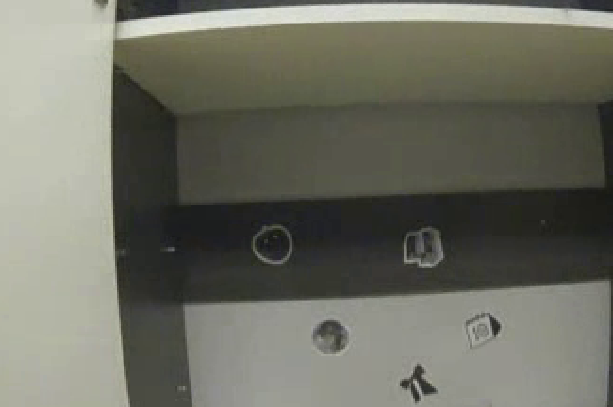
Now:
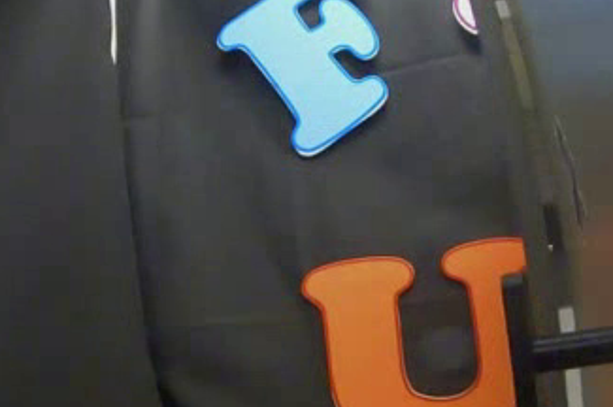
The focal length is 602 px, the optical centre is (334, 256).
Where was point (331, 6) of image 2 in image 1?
out of view
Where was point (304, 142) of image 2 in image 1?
hidden
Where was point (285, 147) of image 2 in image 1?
hidden
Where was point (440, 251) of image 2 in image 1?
hidden
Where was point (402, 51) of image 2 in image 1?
hidden
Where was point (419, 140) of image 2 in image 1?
hidden
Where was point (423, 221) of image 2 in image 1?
hidden
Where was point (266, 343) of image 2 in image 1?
out of view
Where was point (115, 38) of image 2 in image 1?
out of view
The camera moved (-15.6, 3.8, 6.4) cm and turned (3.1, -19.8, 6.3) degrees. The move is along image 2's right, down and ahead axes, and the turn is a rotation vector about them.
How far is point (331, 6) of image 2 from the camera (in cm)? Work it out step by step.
Same point in image 1: out of view, so can't triangulate
Estimated depth ≈ 84.0 cm
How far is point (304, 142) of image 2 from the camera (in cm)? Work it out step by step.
Same point in image 1: hidden, so can't triangulate
Estimated depth ≈ 86.1 cm
